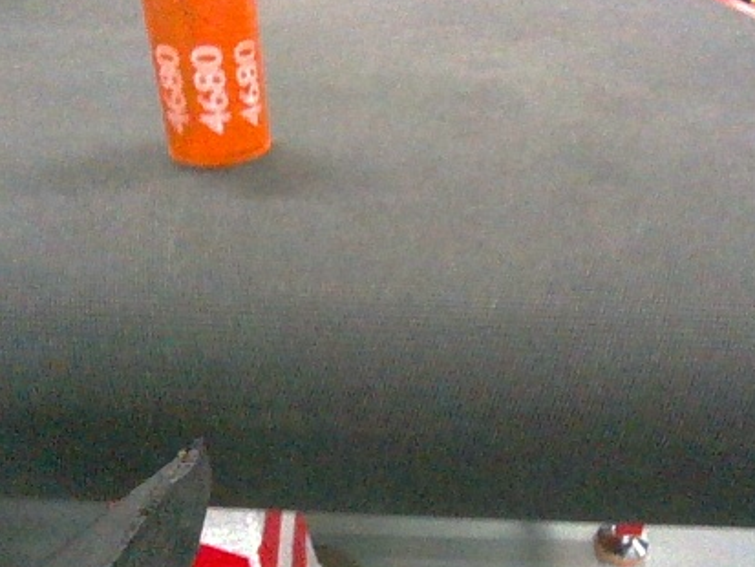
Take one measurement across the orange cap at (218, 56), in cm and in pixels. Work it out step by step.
Actual size: about 4.4 cm
Edges: (153, 66), (260, 50)
Apparent size = sqrt((260 - 153)^2 + (66 - 50)^2) = 108 px
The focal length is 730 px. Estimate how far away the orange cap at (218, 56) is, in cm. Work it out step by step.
Depth = focal length * actual size / apparent size = 730 * 4.4 / 108 = 29.7 cm
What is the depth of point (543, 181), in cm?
32.0
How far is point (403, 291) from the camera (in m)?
0.24
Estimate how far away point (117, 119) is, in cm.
38.2
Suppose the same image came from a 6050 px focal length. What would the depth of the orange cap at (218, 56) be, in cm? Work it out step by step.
Depth = focal length * actual size / apparent size = 6050 * 4.4 / 108 = 246.5 cm
